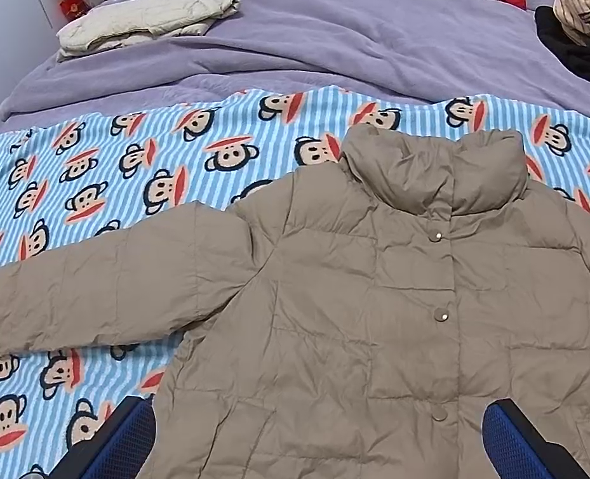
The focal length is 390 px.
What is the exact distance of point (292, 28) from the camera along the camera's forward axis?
0.751 metres

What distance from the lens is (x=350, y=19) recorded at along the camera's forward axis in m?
0.756

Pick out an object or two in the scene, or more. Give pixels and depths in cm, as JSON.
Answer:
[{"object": "blue striped monkey-print blanket", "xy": [58, 209], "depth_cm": 54.7}, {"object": "purple duvet", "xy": [312, 32], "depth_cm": 73.1}, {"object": "folded cream garment", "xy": [147, 19], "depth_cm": 76.6}, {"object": "tan puffer jacket", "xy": [376, 361], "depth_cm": 34.8}]

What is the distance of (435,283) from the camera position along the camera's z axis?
39.4 cm

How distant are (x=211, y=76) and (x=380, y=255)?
498 mm

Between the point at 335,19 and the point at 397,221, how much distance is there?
0.570 metres

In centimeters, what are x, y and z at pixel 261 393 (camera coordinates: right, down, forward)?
(-3.2, 14.0, 34.0)

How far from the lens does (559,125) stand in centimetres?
52.3

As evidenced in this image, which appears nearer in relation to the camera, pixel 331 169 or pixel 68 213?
pixel 331 169

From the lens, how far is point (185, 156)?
1.854 ft

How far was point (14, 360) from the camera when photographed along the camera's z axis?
41.4cm

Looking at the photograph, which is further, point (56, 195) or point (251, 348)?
point (56, 195)

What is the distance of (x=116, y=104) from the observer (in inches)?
27.91

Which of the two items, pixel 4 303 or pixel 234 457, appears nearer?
pixel 234 457

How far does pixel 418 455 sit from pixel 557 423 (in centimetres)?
14.9

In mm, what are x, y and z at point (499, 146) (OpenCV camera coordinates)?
(249, -121, 430)

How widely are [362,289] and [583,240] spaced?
0.285 m

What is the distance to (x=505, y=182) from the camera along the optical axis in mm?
417
